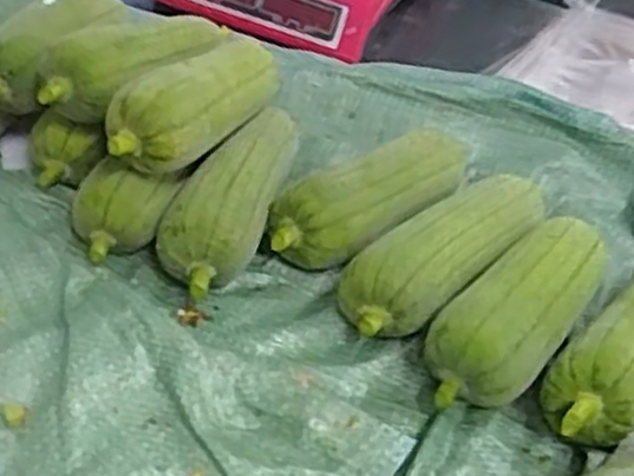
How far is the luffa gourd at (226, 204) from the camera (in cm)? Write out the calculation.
Edge pixels: (290, 115), (176, 278)
True size ≈ 14.7 cm
Size in pixels = √((290 - 176)² + (278 - 115)²) = 199 px
Focal length ≈ 840 px
Distance = focal length · true size / size in pixels = 840 · 14.7 / 199 = 62.1 cm
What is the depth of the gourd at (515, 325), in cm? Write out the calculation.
Edge pixels: (434, 399), (605, 244)
True size ≈ 15.2 cm
Size in pixels = √((605 - 434)² + (399 - 244)²) = 231 px
Distance = focal length · true size / size in pixels = 840 · 15.2 / 231 = 55.3 cm
